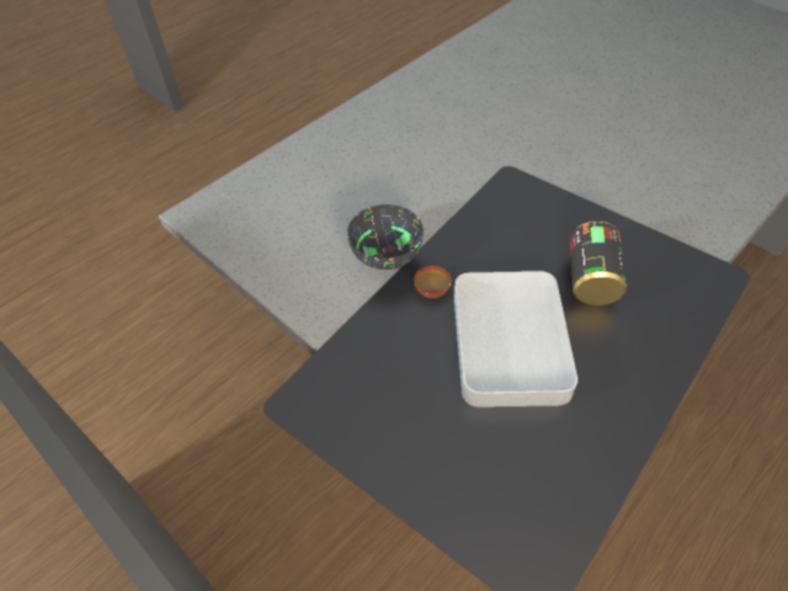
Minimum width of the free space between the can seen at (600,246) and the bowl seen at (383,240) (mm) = 227
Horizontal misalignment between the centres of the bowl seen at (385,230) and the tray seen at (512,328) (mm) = 248
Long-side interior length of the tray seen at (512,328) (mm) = 202
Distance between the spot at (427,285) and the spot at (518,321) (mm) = 150
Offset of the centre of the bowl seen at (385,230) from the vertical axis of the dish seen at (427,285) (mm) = 97
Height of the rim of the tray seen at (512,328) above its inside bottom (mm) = 34
